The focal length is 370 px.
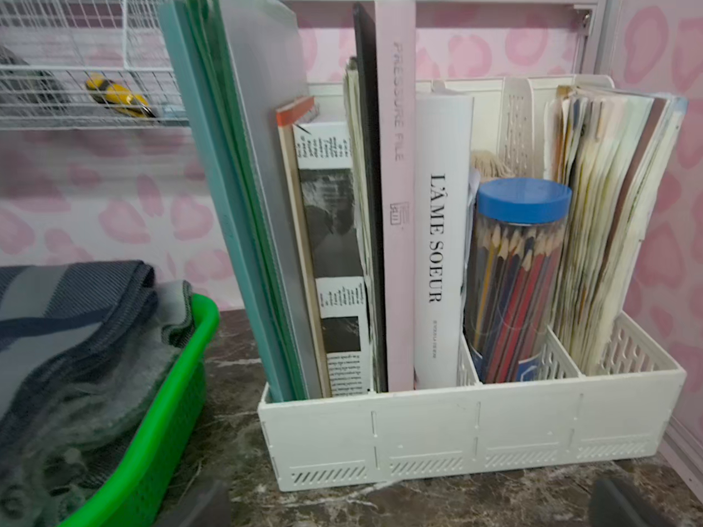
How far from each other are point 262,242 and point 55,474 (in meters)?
0.168

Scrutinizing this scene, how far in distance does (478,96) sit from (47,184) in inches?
22.35

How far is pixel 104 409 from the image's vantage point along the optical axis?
271 millimetres

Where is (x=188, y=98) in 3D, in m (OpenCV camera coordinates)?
(-0.080, -0.077, 0.210)

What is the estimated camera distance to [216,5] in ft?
0.640

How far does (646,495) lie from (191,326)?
433 millimetres

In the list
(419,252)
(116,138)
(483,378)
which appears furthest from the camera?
(116,138)

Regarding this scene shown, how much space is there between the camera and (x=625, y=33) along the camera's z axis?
43.9cm

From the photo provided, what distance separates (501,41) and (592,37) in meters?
0.114

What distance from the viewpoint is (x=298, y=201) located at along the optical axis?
10.63 inches

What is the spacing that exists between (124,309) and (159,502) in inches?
5.71

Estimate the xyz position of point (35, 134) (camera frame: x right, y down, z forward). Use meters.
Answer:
(-0.391, -0.149, 0.547)

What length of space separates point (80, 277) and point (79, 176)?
10.95 inches

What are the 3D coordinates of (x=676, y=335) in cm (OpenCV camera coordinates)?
(37.1, 7.6, 37.3)

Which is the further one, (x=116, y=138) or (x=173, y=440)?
(x=116, y=138)

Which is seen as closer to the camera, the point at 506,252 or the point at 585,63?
the point at 506,252

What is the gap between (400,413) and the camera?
27.5 cm

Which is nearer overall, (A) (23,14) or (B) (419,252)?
(B) (419,252)

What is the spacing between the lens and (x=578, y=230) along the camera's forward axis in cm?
29.4

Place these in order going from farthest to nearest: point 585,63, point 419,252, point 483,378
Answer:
point 585,63 > point 483,378 > point 419,252

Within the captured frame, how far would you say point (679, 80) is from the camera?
36.5cm

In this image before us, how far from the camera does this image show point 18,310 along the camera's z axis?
0.330 meters

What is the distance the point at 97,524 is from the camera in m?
0.216
